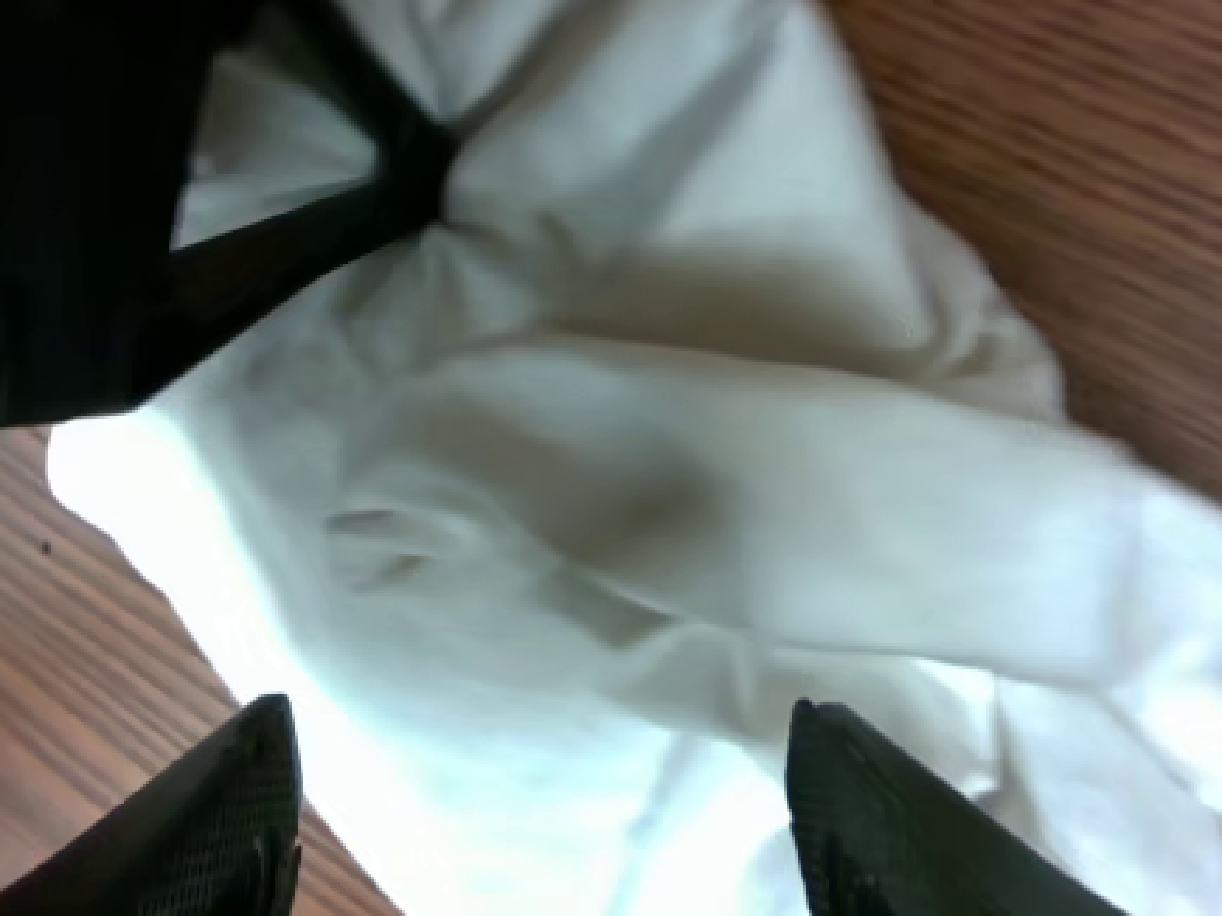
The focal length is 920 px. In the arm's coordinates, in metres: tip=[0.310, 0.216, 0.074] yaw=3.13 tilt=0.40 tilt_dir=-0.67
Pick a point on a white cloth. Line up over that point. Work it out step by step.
White cloth: at (639, 470)
Going straight down, the gripper lands at: (660, 587)
Error right in the picture ≈ -0.004 m
Error up in the picture ≈ 0.017 m
Picture right, in the arm's axes = (cos(yaw), sin(yaw)) = (cos(3.13), sin(3.13)) = (-1.000, 0.012)
Picture up, in the arm's axes = (-sin(yaw), cos(yaw)) = (-0.012, -1.000)
Move = error right × picture right + error up × picture up = -0.004 × (-1.000, 0.012) + 0.017 × (-0.012, -1.000) = (0.004, -0.017) m
Target = tip + move = (0.310, 0.216) + (0.004, -0.017) = (0.314, 0.199) m
Distance to move = √(0.004² + (-0.017)²) = 0.017 m
Lined up before moving (within 0.02 m)? 0.017 < 0.02, so yes
